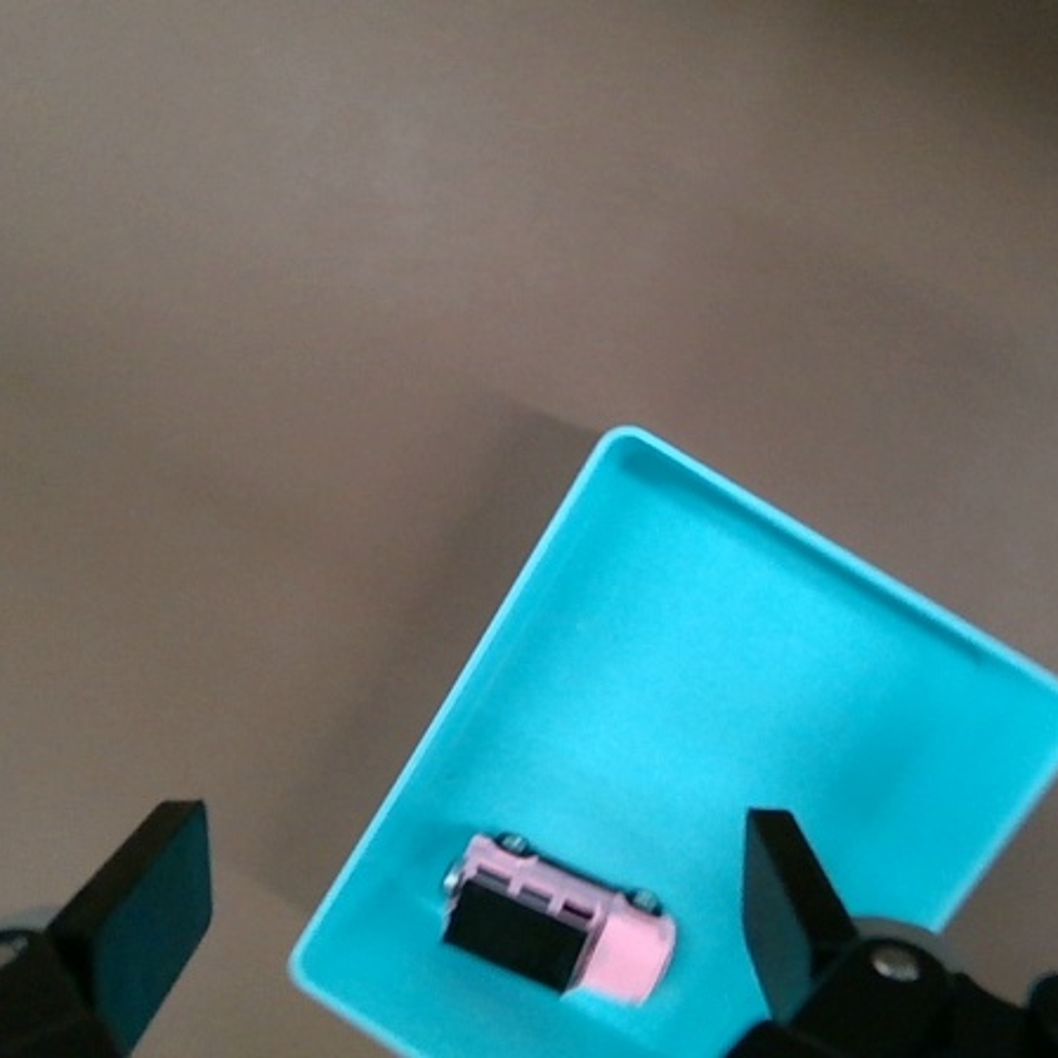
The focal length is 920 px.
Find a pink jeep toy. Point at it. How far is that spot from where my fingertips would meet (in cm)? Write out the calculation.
Where the fingertips would meet: at (484, 827), depth ~ 16.4 cm
Pink jeep toy: at (534, 917), depth ~ 47.6 cm
Ahead = object depth - fingertip depth = 47.6 - 16.4 = 31.2 cm
Right of the fingertips ~ 0.6 cm
Down from the fingertips ~ 16.1 cm
Straight-line distance = sqrt(ahead**2 + right**2 + down**2) = sqrt(31.2**2 + 0.6**2 + 16.1**2) = 35.1 cm
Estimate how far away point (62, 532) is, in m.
0.521
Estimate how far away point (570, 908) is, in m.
0.480
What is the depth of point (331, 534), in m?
0.501
